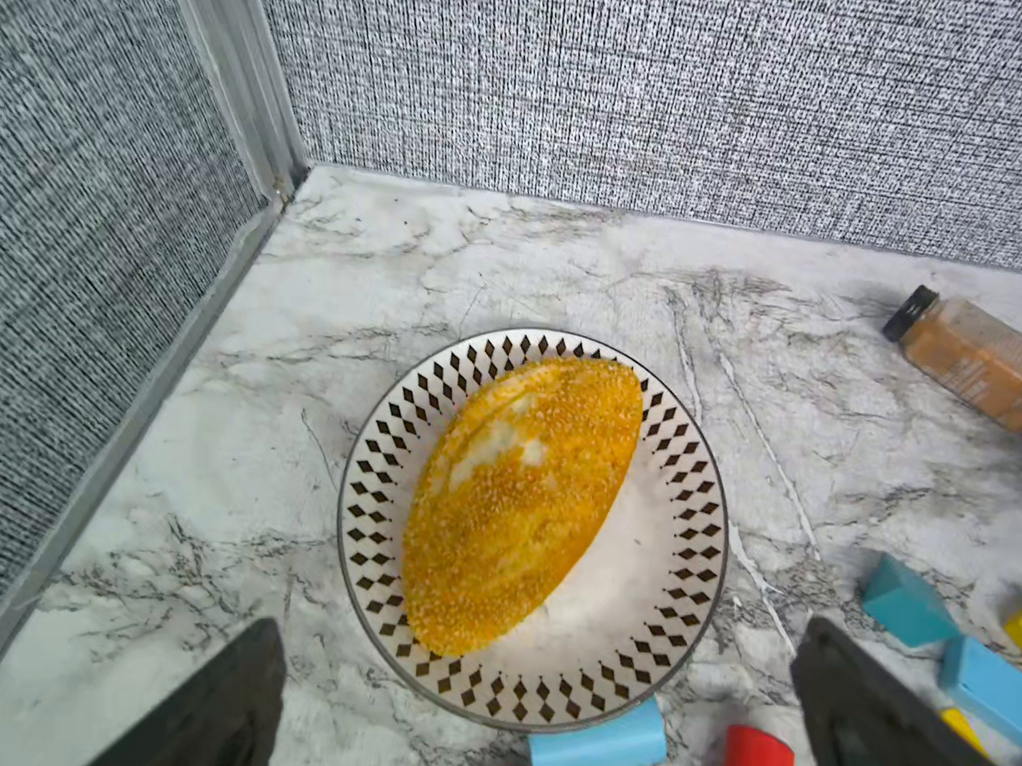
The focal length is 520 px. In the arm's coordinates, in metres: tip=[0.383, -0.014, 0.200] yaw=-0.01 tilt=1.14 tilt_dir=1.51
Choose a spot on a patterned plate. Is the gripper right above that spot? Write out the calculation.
Patterned plate: at (365, 518)
Spot straight below the gripper: (496, 722)
Gap right in the image: about -0.070 m
Gap up in the image: about 0.082 m
Image right, in the arm's axes = (cos(yaw), sin(yaw)) = (cos(-0.01), sin(-0.01)) = (1.000, -0.010)
Image up, in the arm's axes = (-sin(yaw), cos(yaw)) = (0.010, 1.000)
Move = gap right * image right + gap up * image up = -0.070 * (1.000, -0.010) + 0.082 * (0.010, 1.000) = (-0.069, 0.083) m
Goal = tip + move = (0.383, -0.014) + (-0.069, 0.083) = (0.314, 0.069) m
Length of the move = sqrt((-0.069)^2 + 0.083^2) = 0.108 m
Lined up (within 0.02 m)? 0.108 >= 0.02, so no
